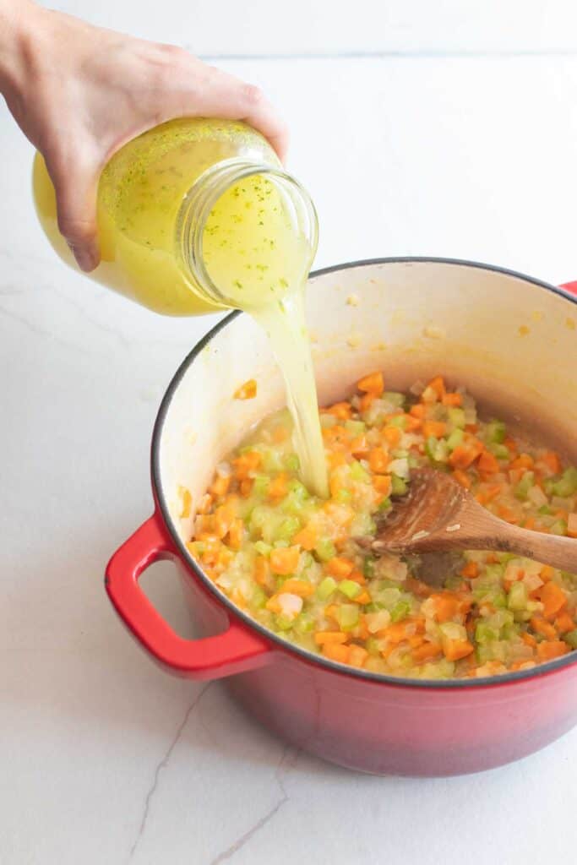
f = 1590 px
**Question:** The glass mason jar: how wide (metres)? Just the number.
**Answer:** 0.105

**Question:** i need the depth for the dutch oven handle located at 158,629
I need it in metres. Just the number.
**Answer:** 0.778

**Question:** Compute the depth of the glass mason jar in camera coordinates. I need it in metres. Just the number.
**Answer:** 0.830

